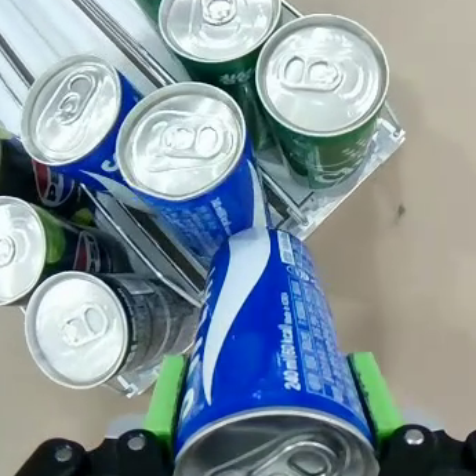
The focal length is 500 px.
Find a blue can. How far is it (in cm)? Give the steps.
Pixel: (185, 160)
Endpoints: (146, 203), (246, 132)
Apparent size = sqrt((246 - 146)^2 + (203 - 132)^2) = 123 px
Real size: about 4.5 cm
Depth = focal length * real size / apparent size = 500 * 4.5 / 123 = 18.3 cm
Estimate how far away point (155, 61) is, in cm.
34.4
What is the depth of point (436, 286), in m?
0.31
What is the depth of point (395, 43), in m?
0.33
